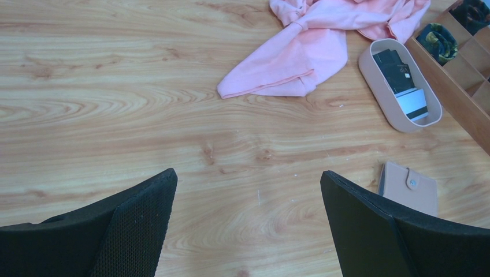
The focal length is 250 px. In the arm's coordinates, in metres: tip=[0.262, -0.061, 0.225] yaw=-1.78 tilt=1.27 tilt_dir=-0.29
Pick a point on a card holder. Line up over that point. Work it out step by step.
Card holder: pixel (407, 187)
Spot straight below the gripper: (210, 211)
Gap right in the image ~ 0.325 m
Gap up in the image ~ 0.051 m
Image right, in the arm's axes = (cos(yaw), sin(yaw)) = (cos(-1.78), sin(-1.78)) = (-0.208, -0.978)
Image up, in the arm's axes = (-sin(yaw), cos(yaw)) = (0.978, -0.208)
Move = gap right * image right + gap up * image up = 0.325 * (-0.208, -0.978) + 0.051 * (0.978, -0.208) = (-0.018, -0.328) m
Target = tip + move = (0.262, -0.061) + (-0.018, -0.328) = (0.244, -0.389) m
Length of the move = sqrt((-0.018)**2 + (-0.328)**2) = 0.328 m
Lined up to begin with (within 0.02 m)? 0.328 >= 0.02, so no
